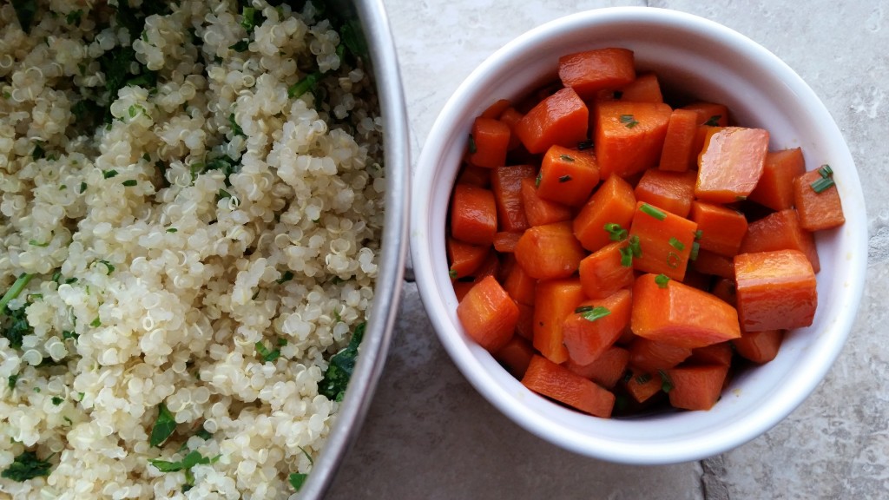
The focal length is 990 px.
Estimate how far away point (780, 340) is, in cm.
21.7
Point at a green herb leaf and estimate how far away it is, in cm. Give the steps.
Pixel: (341, 367)
Edges: (327, 398), (364, 323)
Size in pixels = √((364 − 327)² + (398 − 323)²) = 84 px
Real size ≈ 1.8 cm
Distance from the camera = focal length × real size / size in pixels = 990 × 1.8 / 84 = 21.2 cm
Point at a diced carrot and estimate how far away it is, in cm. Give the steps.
Pixel: (681, 314)
Edges: (633, 301), (740, 330)
Size in pixels = √((740 − 633)² + (330 − 301)²) = 111 px
Real size ≈ 2.3 cm
Distance from the camera = focal length × real size / size in pixels = 990 × 2.3 / 111 = 20.5 cm
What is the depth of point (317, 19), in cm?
22.1
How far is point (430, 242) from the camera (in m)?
0.21
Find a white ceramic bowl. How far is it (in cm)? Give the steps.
Pixel: (747, 103)
Edges: (595, 10), (715, 452)
Size in pixels = √((715 − 595)² + (452 − 10)²) = 458 px
Real size ≈ 9.9 cm
Distance from the camera = focal length × real size / size in pixels = 990 × 9.9 / 458 = 21.4 cm
